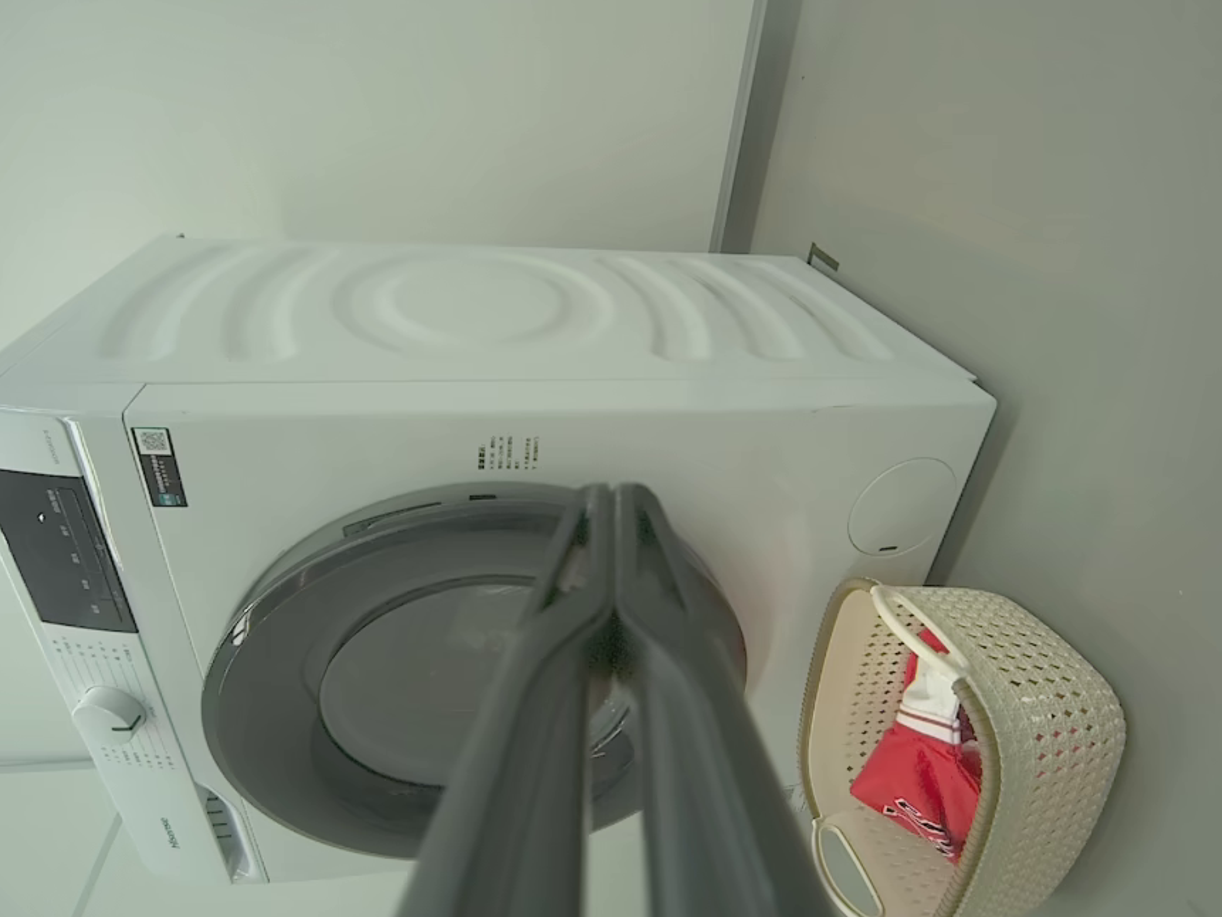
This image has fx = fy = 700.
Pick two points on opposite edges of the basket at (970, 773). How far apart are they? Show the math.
Real size ~ 25.0 cm
Edges: (802, 757), (1109, 787)
Apparent size = sqrt((1109 - 802)**2 + (787 - 757)**2) = 308 px
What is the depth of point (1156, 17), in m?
0.43
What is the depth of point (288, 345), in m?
0.59
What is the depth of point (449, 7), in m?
0.87
